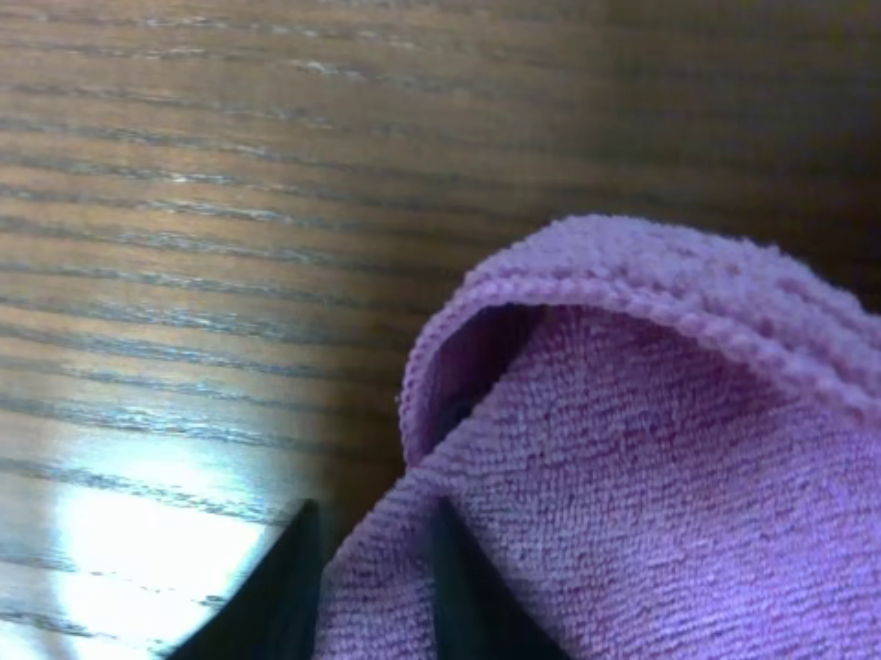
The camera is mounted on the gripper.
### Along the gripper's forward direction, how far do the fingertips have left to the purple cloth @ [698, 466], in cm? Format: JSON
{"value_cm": 0.6}

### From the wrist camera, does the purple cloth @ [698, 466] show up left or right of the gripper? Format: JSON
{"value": "right"}

